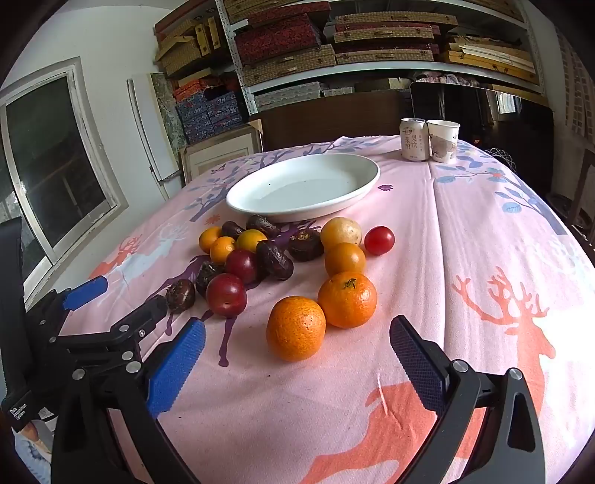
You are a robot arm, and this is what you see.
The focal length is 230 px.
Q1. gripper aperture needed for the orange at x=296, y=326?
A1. Probably around 38 millimetres.

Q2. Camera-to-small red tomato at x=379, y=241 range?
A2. About 217 millimetres from the camera.

